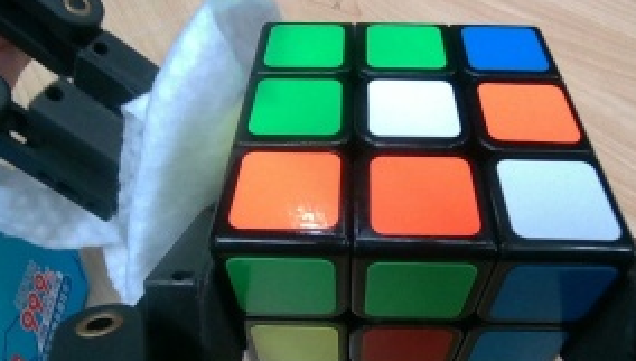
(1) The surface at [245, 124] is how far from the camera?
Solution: Roughly 8.1 cm.
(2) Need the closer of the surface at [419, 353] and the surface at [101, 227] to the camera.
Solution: That would be the surface at [419, 353].
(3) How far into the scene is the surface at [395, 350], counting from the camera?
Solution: 8.4 cm from the camera.
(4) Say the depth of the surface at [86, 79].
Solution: Somewhere near 10.4 cm.
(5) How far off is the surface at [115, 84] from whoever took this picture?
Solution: Estimated at 10.2 cm.
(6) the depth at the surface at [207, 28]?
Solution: I'd say 9.0 cm.
